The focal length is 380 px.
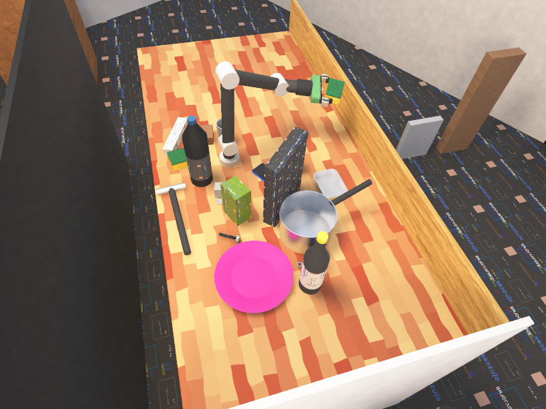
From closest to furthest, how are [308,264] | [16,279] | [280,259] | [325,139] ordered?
[16,279] < [308,264] < [280,259] < [325,139]

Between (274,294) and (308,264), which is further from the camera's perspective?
(274,294)

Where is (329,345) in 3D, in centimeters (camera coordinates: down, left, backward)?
(42.9, -17.0, -114.0)

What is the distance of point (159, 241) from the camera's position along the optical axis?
93.27 inches

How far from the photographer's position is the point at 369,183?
135.1cm

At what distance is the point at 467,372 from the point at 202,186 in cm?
167.7

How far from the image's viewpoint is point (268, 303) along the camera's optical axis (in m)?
1.198

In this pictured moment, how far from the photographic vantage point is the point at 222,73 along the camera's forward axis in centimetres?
122.5

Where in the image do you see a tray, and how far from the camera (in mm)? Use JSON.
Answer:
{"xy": [329, 183], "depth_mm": 1523}

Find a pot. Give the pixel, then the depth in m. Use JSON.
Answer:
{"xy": [310, 217], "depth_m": 1.419}

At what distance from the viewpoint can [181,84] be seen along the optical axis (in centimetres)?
188.1

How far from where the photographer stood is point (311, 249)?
108.2 cm

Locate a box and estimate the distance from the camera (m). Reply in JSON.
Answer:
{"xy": [175, 135], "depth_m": 1.603}

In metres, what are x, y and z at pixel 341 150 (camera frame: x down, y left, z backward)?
(-0.234, -0.299, -1.643)

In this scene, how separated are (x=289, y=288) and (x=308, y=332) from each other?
5.78 inches

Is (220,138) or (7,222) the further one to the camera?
(220,138)

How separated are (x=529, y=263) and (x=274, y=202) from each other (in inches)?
78.27

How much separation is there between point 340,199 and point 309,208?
0.477ft

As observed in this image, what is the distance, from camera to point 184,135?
1306 millimetres

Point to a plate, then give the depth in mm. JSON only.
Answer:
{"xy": [253, 277], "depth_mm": 1263}

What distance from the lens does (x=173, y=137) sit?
62.89 inches
